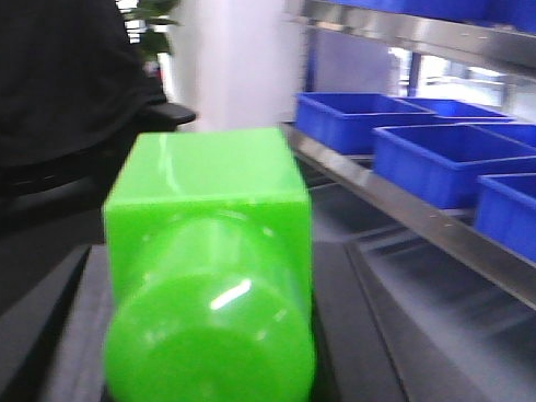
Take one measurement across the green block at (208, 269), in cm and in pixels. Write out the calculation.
Physical span ~ 3.2 cm
Endpoints: (110, 270), (312, 269)
Span in pixels = sqrt((312 - 110)**2 + (270 - 269)**2) = 202 px
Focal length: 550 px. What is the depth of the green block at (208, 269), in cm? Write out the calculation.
Depth = focal length * physical span / span in pixels = 550 * 3.2 / 202 = 8.7 cm
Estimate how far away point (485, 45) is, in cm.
145.8
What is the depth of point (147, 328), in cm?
7.5
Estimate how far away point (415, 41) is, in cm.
168.2
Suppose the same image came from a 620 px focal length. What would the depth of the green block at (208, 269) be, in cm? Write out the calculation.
Depth = focal length * physical span / span in pixels = 620 * 3.2 / 202 = 9.8 cm
